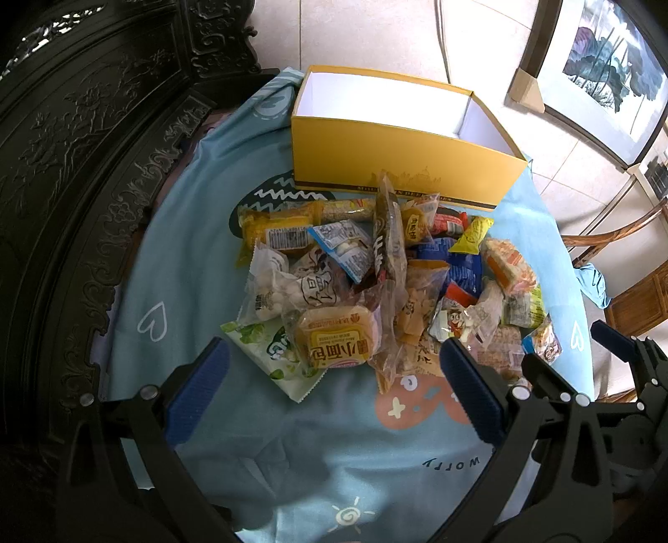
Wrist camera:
Question: The spot at pixel (302, 134) vs the spot at pixel (452, 367), which is nearer the lens? Reply in plain English.
Answer: Comparing the spot at pixel (302, 134) and the spot at pixel (452, 367), the smaller distance from the camera belongs to the spot at pixel (452, 367).

Question: How far back from the lens is the spot at pixel (261, 94)? Use centimeters. Reply in plain English.
Answer: The spot at pixel (261, 94) is at a depth of 35.1 cm.

Question: Check if the spot at pixel (456, 384) is closer to camera than the spot at pixel (440, 225). Reply YES or NO.
Answer: YES.

Question: Is the camera more than 50 cm away from the spot at pixel (264, 281)? Reply YES or NO.
Answer: NO.

